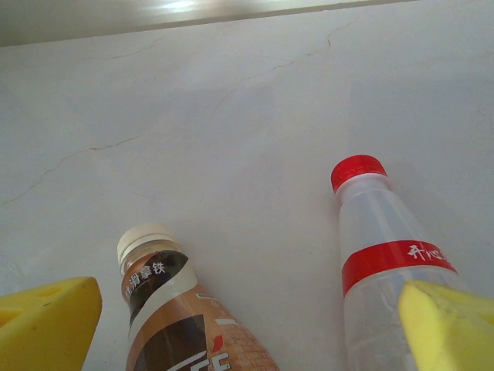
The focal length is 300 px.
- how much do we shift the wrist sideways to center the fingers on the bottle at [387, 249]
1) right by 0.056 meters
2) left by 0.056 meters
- 1
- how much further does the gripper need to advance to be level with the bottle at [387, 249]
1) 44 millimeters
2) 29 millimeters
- 2
